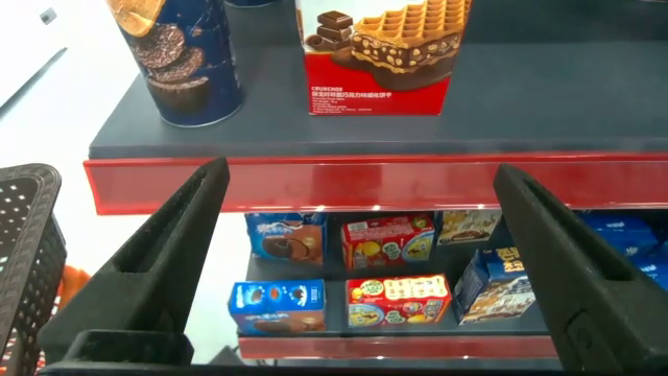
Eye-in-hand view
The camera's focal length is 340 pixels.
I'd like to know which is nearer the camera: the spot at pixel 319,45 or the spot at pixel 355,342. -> That's the spot at pixel 319,45.
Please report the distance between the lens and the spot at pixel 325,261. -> It's about 630 mm away.
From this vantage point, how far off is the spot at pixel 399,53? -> 219 mm.
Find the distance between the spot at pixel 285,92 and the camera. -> I'd say 280 mm.
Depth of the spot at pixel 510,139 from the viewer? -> Estimated at 237 mm.
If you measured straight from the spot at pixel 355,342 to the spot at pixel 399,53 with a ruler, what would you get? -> About 469 mm apart.
